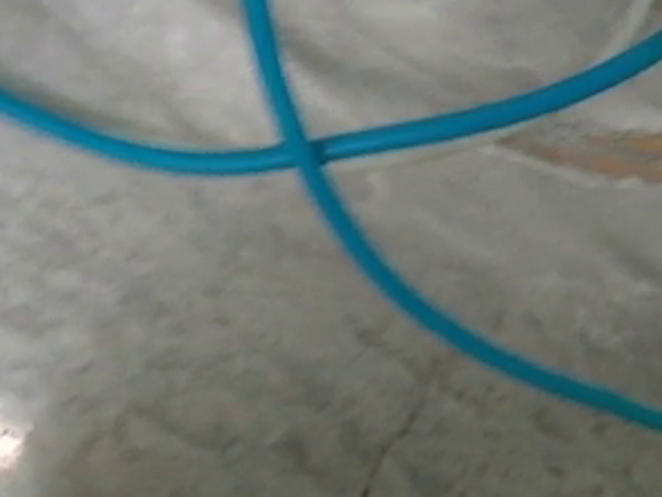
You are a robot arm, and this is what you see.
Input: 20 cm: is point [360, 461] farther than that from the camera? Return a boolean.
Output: False
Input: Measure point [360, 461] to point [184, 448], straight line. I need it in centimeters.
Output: Approximately 1.9 cm
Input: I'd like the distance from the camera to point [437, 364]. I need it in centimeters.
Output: Approximately 9.4 cm
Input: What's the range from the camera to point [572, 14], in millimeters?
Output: Approximately 90 mm
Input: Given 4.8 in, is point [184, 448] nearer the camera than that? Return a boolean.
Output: True
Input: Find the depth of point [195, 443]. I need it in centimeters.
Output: Approximately 9.7 cm
